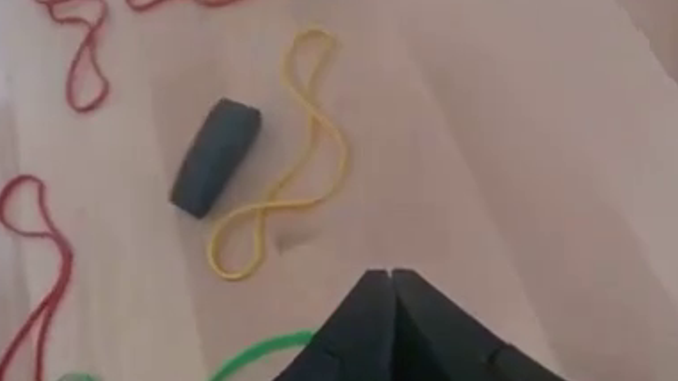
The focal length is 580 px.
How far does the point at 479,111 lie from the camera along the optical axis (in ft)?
0.874

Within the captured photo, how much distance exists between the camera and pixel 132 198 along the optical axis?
30.6 cm

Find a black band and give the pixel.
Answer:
(216, 157)

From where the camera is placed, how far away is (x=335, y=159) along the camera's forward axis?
27.9cm

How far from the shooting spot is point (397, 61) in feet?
0.951

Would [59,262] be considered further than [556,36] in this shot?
Yes

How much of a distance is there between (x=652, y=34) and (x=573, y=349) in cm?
14.2

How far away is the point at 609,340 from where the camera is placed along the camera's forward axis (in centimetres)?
21.5

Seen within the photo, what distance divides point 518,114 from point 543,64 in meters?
0.027

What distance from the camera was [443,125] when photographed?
0.269 meters

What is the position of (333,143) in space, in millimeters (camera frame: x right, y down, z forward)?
(-3, -23, 283)

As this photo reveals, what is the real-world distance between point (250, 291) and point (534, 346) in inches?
4.93

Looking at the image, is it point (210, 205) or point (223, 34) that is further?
point (223, 34)

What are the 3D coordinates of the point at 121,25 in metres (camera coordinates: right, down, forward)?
(-0.135, -0.102, 0.360)

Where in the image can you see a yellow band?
(342,159)

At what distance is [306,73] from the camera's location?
0.996 ft

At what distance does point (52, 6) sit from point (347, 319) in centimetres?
38.5

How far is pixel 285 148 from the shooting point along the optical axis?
0.290 metres

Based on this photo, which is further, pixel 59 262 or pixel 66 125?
pixel 66 125
